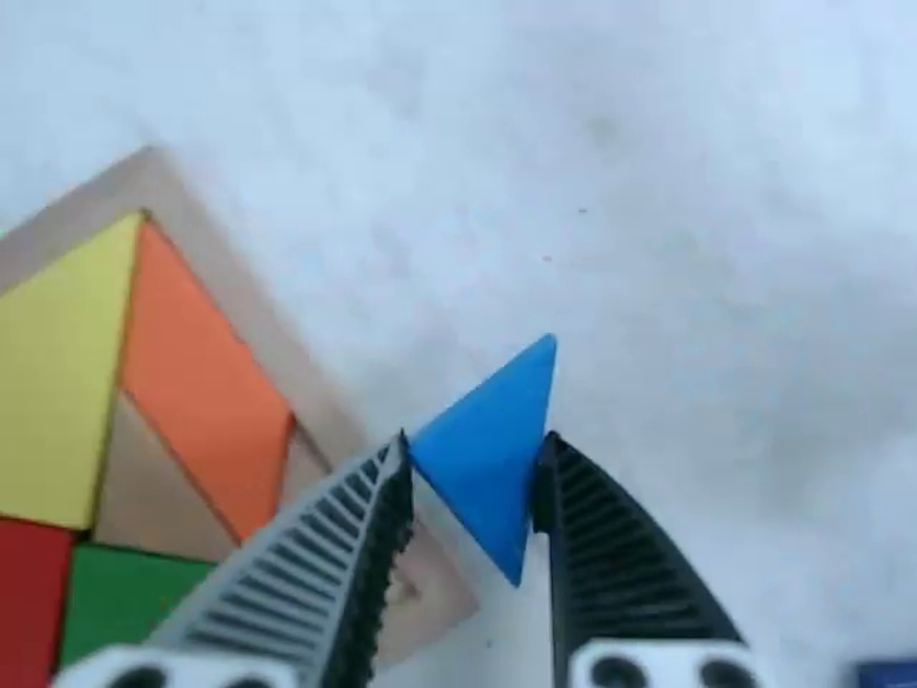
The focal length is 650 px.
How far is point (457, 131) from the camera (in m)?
0.146
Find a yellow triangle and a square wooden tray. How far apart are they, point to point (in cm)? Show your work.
Yellow triangle: at (58, 373), depth ~ 13.3 cm
Square wooden tray: at (224, 287), depth ~ 13.6 cm
Offset across the image ~ 3.8 cm
Depth offset = 13.6 - 13.3 = 0.3 cm
Total distance = sqrt(offset across the image**2 + depth offset**2) = sqrt(3.8**2 + 0.3**2) = 3.8 cm
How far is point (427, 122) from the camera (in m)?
0.146
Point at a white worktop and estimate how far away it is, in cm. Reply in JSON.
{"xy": [688, 172], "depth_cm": 15.0}
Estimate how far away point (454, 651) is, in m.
0.154
